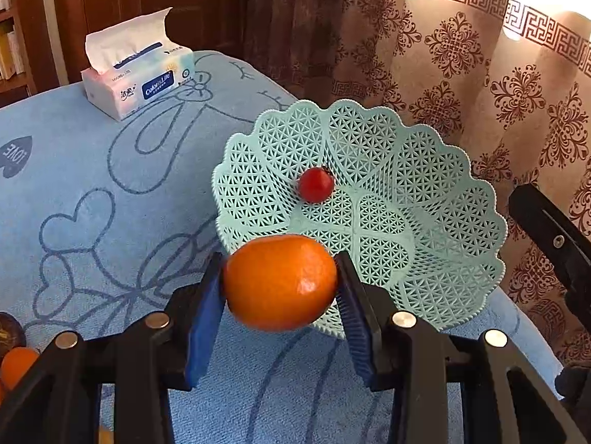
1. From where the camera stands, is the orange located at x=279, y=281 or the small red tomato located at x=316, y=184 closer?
The orange.
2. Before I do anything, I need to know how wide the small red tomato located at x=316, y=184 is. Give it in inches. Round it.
1 in.
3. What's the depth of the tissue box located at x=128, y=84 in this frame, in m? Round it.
0.32 m.
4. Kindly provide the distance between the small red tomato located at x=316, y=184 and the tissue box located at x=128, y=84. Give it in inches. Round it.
9 in.
